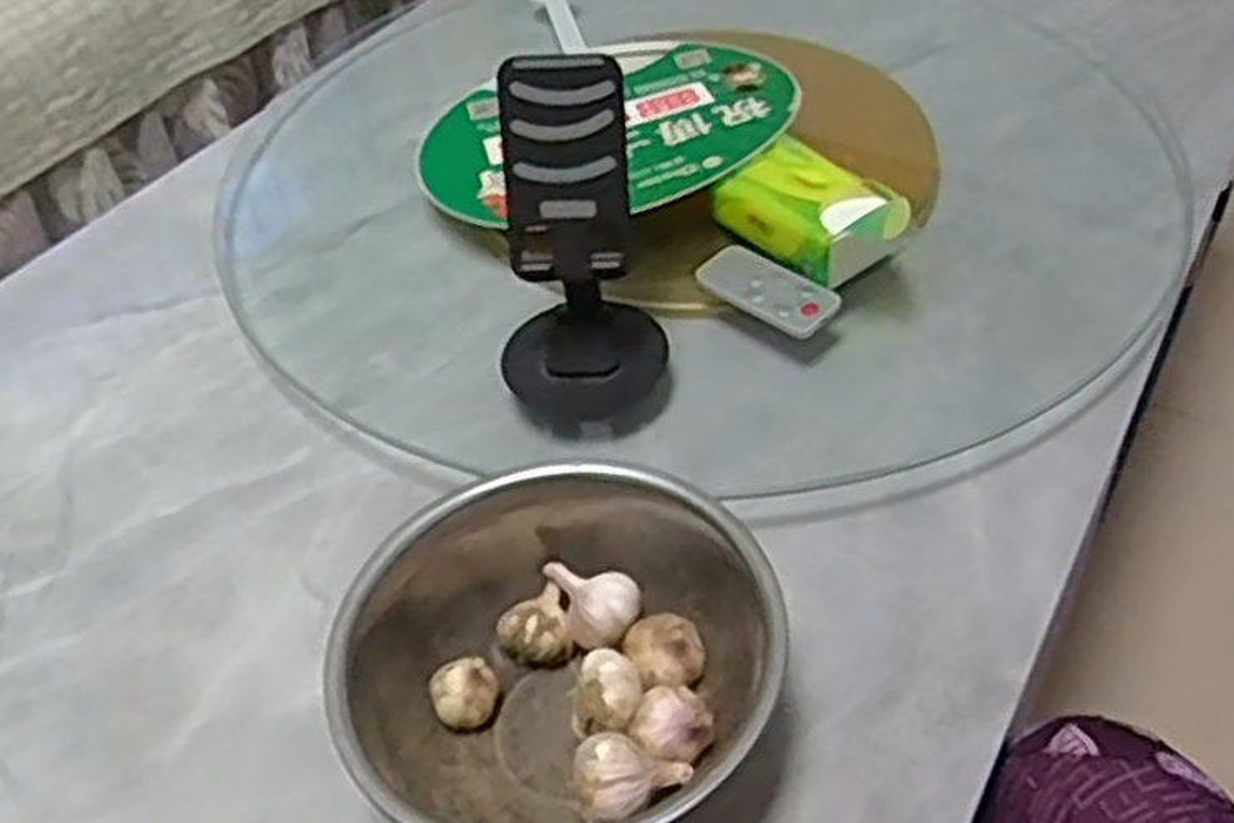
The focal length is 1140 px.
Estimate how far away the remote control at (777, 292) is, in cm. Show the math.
Opposite edges: (706, 260), (829, 322)
True size across the line of sight ~ 8.3 cm
Apparent size = sqrt((829 - 706)**2 + (322 - 260)**2) = 138 px
Distance from the camera = focal length * true size / apparent size = 1140 * 8.3 / 138 = 68.6 cm
